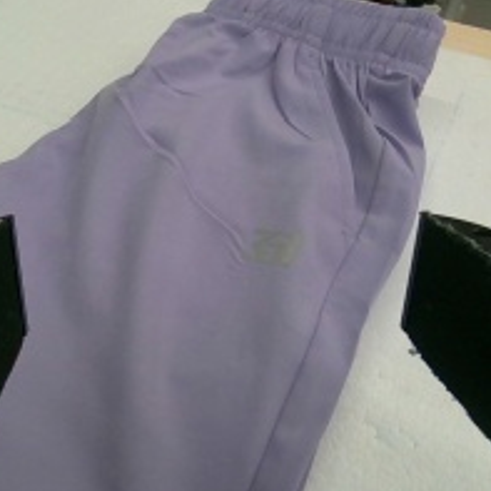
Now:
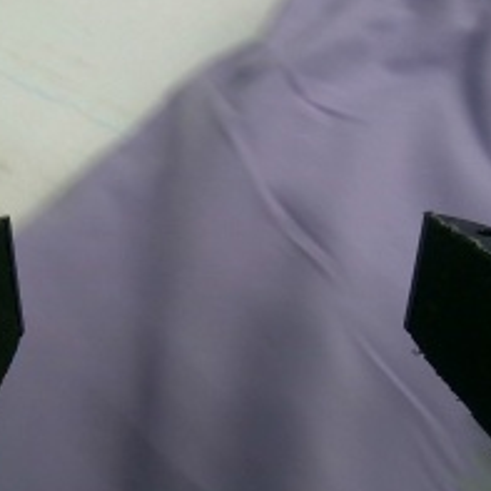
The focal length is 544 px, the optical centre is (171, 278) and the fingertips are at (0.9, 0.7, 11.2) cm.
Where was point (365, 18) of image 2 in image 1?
[207, 47]
